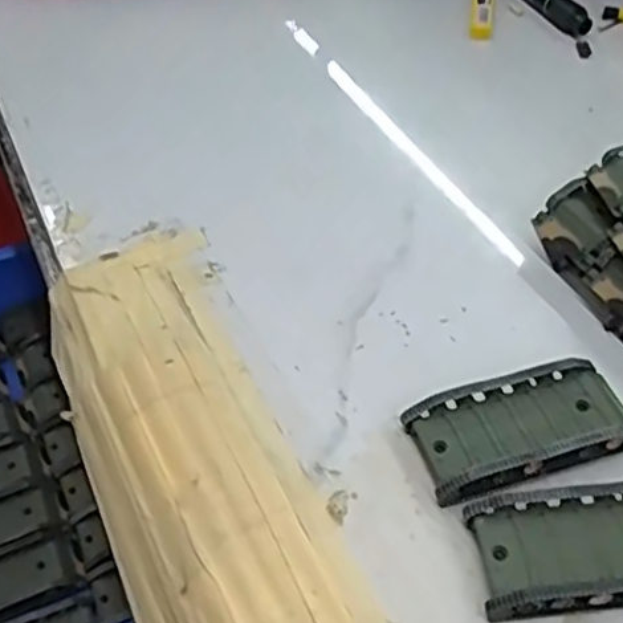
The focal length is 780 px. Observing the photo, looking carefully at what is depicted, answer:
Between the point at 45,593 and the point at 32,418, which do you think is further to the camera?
the point at 32,418

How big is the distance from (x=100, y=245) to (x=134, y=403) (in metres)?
0.12

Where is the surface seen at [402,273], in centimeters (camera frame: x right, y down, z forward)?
(4.7, -2.0, 40.6)

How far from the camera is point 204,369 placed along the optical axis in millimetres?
356

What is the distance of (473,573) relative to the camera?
29.2 centimetres

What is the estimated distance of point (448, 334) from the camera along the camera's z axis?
14.84 inches

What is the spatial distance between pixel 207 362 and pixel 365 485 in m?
0.09

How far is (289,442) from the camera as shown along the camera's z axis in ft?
1.09

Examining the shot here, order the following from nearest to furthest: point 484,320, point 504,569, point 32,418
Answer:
point 504,569 → point 484,320 → point 32,418

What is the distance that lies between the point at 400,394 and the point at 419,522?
6.5cm

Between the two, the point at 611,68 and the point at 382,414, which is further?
the point at 611,68

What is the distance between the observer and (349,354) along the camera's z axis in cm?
36.9

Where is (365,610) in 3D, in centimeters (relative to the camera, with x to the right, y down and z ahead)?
(1.9, 10.8, 27.9)

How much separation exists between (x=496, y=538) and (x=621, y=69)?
0.40m

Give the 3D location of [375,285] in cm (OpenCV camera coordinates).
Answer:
(3.3, -1.3, 40.0)

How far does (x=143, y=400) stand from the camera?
340mm

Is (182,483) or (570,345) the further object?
(570,345)

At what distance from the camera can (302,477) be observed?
1.047ft

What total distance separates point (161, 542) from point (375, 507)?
8.5 cm

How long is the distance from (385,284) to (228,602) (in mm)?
184

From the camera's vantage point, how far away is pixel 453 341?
1.230 feet

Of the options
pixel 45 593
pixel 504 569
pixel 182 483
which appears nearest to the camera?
pixel 504 569

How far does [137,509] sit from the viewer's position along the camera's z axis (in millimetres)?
309
